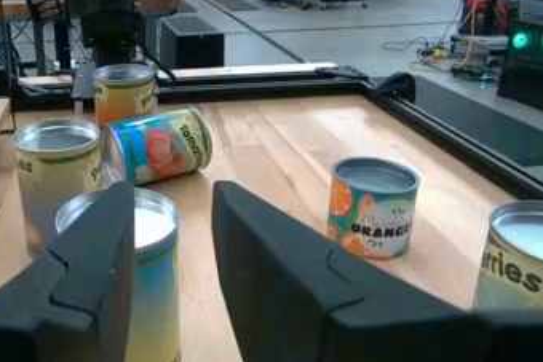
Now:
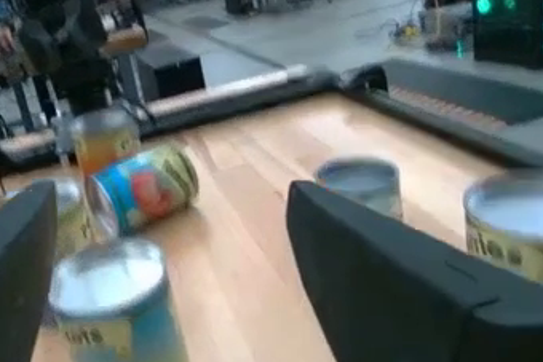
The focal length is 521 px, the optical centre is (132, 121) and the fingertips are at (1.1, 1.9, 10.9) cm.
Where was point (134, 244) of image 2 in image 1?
[148, 196]
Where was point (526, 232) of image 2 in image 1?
out of view
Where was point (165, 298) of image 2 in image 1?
[170, 254]
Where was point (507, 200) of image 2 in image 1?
[533, 227]
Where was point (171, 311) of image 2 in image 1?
[173, 268]
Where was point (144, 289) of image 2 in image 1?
[153, 240]
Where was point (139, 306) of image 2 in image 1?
[145, 256]
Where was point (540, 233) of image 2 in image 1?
out of view
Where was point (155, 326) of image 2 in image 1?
[156, 278]
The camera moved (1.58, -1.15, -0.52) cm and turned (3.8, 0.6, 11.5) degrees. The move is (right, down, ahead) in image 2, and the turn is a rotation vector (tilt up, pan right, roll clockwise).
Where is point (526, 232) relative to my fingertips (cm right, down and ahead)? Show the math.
In image 1: out of view, so can't triangulate
Depth by eye ≈ 23.9 cm
Right of the camera ≈ 18.4 cm
Down from the camera ≈ 5.1 cm
From the fingertips = (right, down, depth) - fingertips = (18.4, 5.1, 23.9) - (1.1, 1.9, 10.9) = (17.3, 3.2, 13.0) cm
Between the fingers? no
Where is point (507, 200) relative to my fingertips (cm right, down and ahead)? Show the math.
In image 1: (533, 227)
Lens distortion: small
Corrected for the turn = (533, 227) rotated by (-3.8, -0.6, -11.5) degrees = (545, 180)
Disparity in x = 545 - 507 = 38 px
Pixels from centre = 545 - 132 = 413 px
Depth = (focal length * move right - pixels from centre * move ahead) / disparity = (521 * 1.58 - 413 * (-0.52)) / 38 = (823.18 - (-214.76)) / 38 = 1037.94 / 38 = 27.3 cm
Right of the camera ≈ 19.9 cm
Down from the camera ≈ 4.2 cm
From the fingertips = (right, down, depth) - fingertips = (19.9, 4.2, 27.3) - (1.1, 1.9, 10.9) = (18.8, 2.3, 16.4) cm
Between the fingers? no
